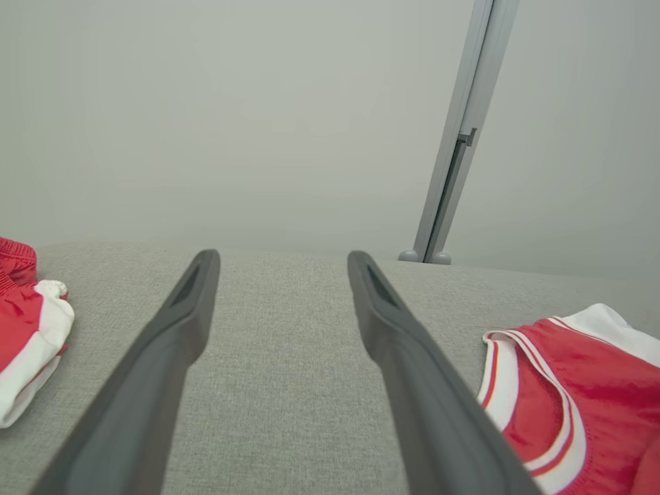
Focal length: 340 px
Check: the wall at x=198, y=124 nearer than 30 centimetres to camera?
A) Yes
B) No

B

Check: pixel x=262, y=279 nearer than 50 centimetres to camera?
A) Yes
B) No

A

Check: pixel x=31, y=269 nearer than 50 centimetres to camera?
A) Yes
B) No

A

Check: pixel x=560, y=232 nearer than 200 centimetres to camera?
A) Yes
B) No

A

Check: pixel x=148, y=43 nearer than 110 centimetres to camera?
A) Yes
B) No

A

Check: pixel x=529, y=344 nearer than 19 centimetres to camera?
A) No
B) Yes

A

